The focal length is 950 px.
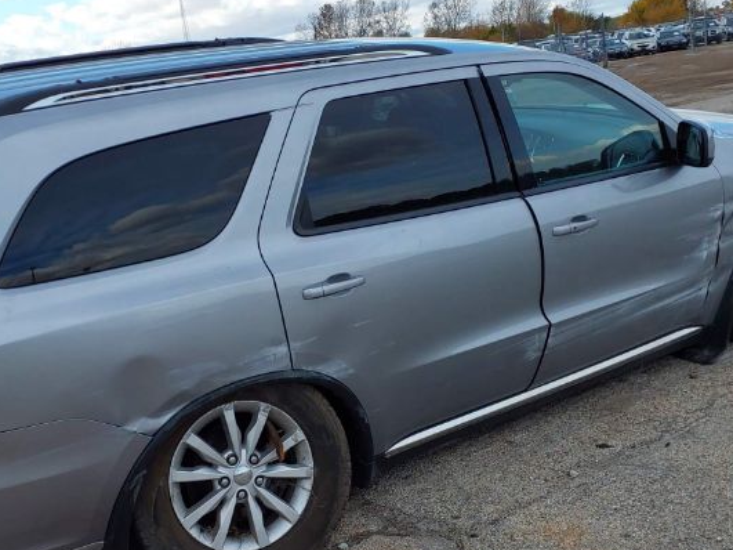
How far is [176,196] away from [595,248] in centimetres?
192

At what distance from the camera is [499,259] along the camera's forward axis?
12.5 ft

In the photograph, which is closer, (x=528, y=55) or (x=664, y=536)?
(x=664, y=536)

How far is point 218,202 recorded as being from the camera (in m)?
3.22

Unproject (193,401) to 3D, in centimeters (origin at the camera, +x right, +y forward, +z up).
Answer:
(-56, 303, -41)

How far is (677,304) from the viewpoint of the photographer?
4626mm

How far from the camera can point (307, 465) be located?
3.37 m

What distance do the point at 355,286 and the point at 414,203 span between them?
18.5 inches

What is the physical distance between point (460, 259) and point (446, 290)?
137 mm

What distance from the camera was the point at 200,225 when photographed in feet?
10.4

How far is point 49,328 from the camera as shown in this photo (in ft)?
9.06

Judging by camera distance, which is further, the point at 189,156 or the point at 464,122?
the point at 464,122

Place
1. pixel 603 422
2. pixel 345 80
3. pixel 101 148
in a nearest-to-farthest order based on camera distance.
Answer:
pixel 101 148 < pixel 345 80 < pixel 603 422

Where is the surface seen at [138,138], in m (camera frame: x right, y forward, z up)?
(-0.74, 3.10, 0.44)

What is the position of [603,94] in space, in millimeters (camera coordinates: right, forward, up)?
(1078, 4468, 816)

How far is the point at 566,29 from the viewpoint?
8244cm

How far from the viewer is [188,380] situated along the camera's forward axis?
9.87ft

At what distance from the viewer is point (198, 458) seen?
3.16 m

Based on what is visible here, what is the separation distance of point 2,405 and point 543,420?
2.68 meters

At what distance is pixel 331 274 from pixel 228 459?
29.1 inches

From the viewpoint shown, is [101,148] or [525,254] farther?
[525,254]

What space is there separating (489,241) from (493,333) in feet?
1.23

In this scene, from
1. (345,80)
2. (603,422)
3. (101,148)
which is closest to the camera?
(101,148)
